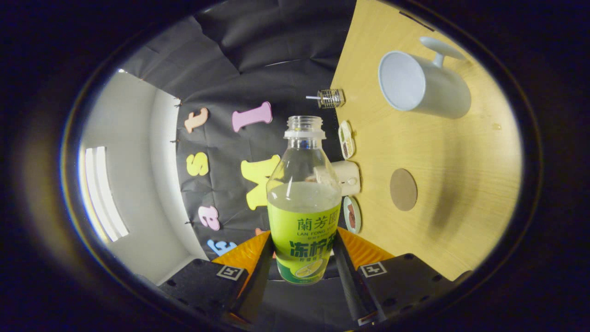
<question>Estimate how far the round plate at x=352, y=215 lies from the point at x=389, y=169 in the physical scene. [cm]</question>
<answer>Roughly 40.2 cm.</answer>
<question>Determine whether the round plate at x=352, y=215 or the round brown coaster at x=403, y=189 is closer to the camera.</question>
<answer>The round brown coaster.</answer>
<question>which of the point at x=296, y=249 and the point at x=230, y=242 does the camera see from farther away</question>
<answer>The point at x=230, y=242.</answer>
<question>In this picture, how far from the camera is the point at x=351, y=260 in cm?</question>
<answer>Roughly 8.0 cm.</answer>
